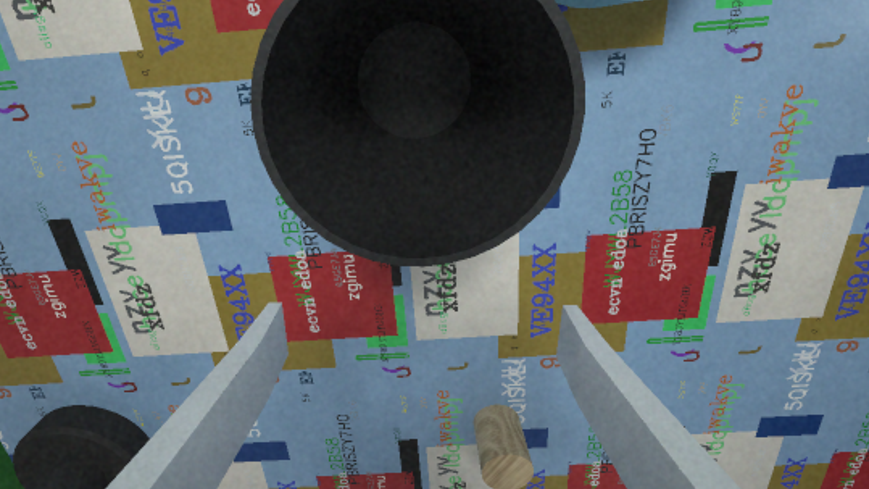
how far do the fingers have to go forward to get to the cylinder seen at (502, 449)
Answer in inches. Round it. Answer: about 3 inches
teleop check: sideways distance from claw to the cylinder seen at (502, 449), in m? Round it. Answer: right 0.05 meters
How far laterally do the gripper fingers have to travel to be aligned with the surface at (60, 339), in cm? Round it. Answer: left 24 centimeters
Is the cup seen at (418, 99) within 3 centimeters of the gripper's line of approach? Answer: no
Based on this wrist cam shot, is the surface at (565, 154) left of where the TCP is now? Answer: no
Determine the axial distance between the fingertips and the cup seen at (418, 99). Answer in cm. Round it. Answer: about 11 centimeters
